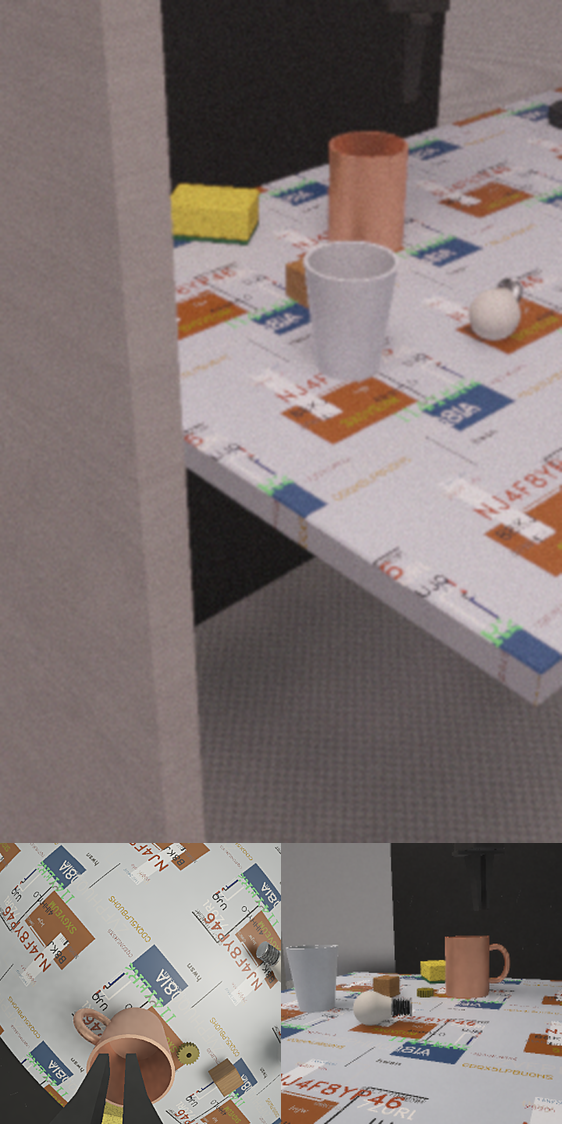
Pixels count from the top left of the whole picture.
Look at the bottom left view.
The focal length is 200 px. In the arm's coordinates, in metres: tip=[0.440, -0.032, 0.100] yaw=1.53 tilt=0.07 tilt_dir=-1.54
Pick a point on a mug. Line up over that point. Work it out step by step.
Mug: pixel (117, 1050)
Going straight down, the gripper lands at: (124, 1036)
Gap right in the image ≈ -0.022 m
Gap up in the image ≈ -0.058 m
Image right, in the arm's axes = (cos(yaw), sin(yaw)) = (cos(1.53), sin(1.53)) = (0.041, 0.999)
Image up, in the arm's axes = (-sin(yaw), cos(yaw)) = (-0.999, 0.041)
Move = gap right × image right + gap up × image up = -0.022 × (0.041, 0.999) + (-0.058) × (-0.999, 0.041) = (0.057, -0.024) m
New position = tip + move = (0.440, -0.032) + (0.057, -0.024) = (0.497, -0.056) m
Distance to move = √(0.057² + (-0.024)²) = 0.062 m
Lined up before the move (within 0.02 m)? 0.062 ≥ 0.02, so no
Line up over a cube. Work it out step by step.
Cube: pixel (225, 1077)
Going straight down, the gripper lands at: (124, 1036)
Gap right in the image ≈ 0.128 m
Gap up in the image ≈ -0.093 m
Image right, in the arm's axes = (cos(yaw), sin(yaw)) = (cos(1.53), sin(1.53)) = (0.041, 0.999)
Image up, in the arm's axes = (-sin(yaw), cos(yaw)) = (-0.999, 0.041)
Move = gap right × image right + gap up × image up = 0.128 × (0.041, 0.999) + (-0.093) × (-0.999, 0.041) = (0.098, 0.124) m
New position = tip + move = (0.440, -0.032) + (0.098, 0.124) = (0.538, 0.092) m
Distance to move = √(0.098² + 0.124²) = 0.158 m
Lined up before the move (within 0.02 m)? 0.158 ≥ 0.02, so no
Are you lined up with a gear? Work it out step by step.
Gear: pixel (189, 1056)
Going straight down, the gripper lands at: (124, 1036)
Gap right in the image ≈ 0.079 m
Gap up in the image ≈ -0.068 m
Image right, in the arm's axes = (cos(yaw), sin(yaw)) = (cos(1.53), sin(1.53)) = (0.041, 0.999)
Image up, in the arm's axes = (-sin(yaw), cos(yaw)) = (-0.999, 0.041)
Move = gap right × image right + gap up × image up = 0.079 × (0.041, 0.999) + (-0.068) × (-0.999, 0.041) = (0.071, 0.076) m
New position = tip + move = (0.440, -0.032) + (0.071, 0.076) = (0.511, 0.044) m
Distance to move = √(0.071² + 0.076²) = 0.104 m
Lined up (within 0.02 m)? 0.104 ≥ 0.02, so no
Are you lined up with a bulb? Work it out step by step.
Bulb: pixel (280, 963)
Going straight down, the gripper lands at: (124, 1036)
Gap right in the image ≈ 0.199 m
Gap up in the image ≈ 0.060 m
Image right, in the arm's axes = (cos(yaw), sin(yaw)) = (cos(1.53), sin(1.53)) = (0.041, 0.999)
Image up, in the arm's axes = (-sin(yaw), cos(yaw)) = (-0.999, 0.041)
Move = gap right × image right + gap up × image up = 0.199 × (0.041, 0.999) + 0.060 × (-0.999, 0.041) = (-0.052, 0.201) m
New position = tip + move = (0.440, -0.032) + (-0.052, 0.201) = (0.388, 0.169) m
Distance to move = √((-0.052)² + 0.201²) = 0.208 m
Lined up (within 0.02 m)? 0.208 ≥ 0.02, so no
